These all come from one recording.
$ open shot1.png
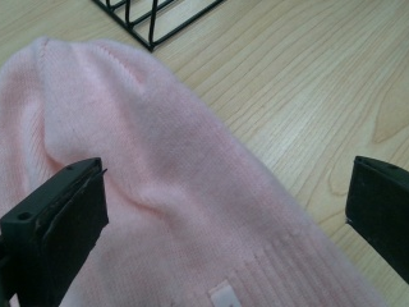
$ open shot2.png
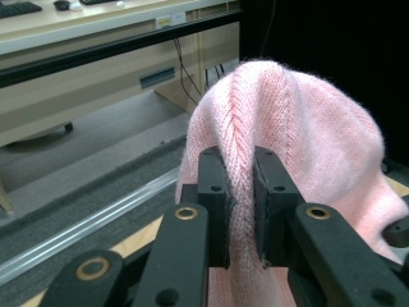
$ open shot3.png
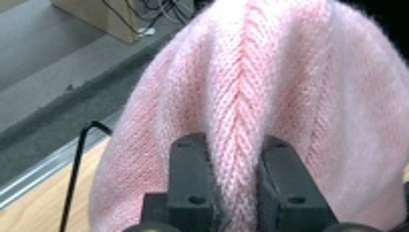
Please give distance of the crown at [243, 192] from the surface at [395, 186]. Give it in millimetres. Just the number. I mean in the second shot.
589
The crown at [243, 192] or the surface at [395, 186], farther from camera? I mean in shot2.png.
surface at [395, 186]
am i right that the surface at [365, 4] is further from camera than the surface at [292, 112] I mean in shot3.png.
yes
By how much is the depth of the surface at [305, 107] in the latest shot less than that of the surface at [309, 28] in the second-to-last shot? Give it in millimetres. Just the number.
1116
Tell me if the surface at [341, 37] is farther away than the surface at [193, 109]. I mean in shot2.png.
no
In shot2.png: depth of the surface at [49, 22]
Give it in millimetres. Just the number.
1065
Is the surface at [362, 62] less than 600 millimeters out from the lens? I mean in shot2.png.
no
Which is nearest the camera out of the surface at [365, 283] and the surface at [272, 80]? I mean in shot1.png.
surface at [365, 283]
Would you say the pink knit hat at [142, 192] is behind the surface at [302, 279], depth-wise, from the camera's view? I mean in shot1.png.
yes
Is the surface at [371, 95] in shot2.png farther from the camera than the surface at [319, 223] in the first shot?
yes
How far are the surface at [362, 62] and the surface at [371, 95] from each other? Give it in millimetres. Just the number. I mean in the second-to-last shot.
147
